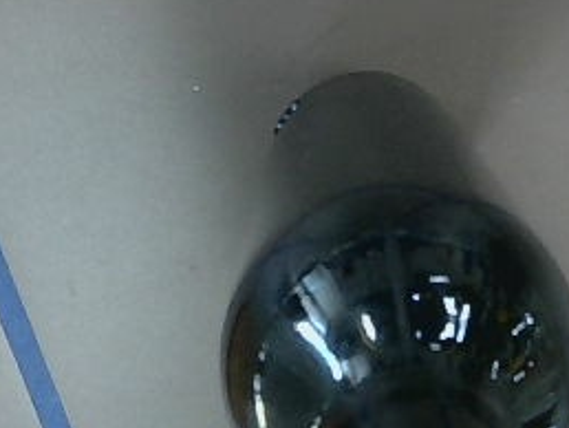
[INFO] range offset pixel <104, 102> behind pixel <442, 365> (m): 0.174
[INFO] pixel <545, 54> depth beyond pixel <422, 340> (m): 0.162
[INFO] estimated 3D distance, pixel <545, 54> to pixel <422, 340> (m): 0.191
[INFO] depth to pixel <144, 382> (m): 0.381
[INFO] lens-to-pixel <283, 261> distance (m): 0.201
[INFO] pixel <1, 290> ↔ pixel <104, 102> distance (m): 0.078
[INFO] range to pixel <1, 290> (m): 0.371
